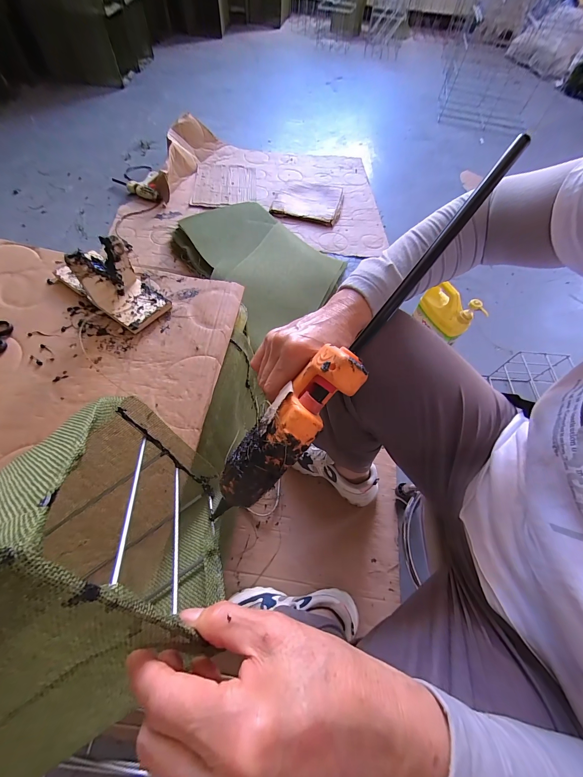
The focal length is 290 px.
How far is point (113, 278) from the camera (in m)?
0.41
